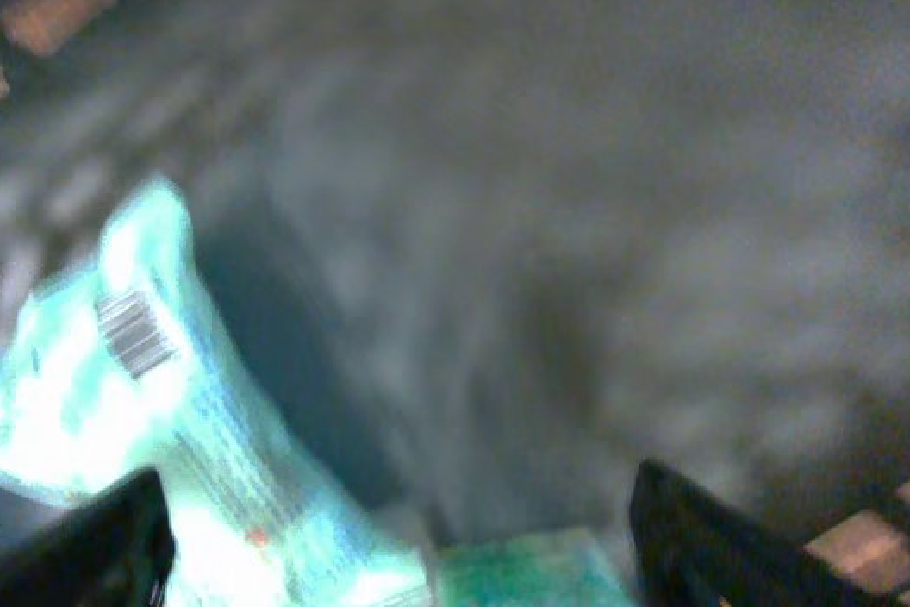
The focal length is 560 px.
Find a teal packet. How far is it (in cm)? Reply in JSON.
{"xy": [545, 569], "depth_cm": 17.5}
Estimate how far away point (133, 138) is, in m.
0.154
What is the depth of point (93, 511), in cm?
7.5
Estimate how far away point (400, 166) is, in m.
0.155
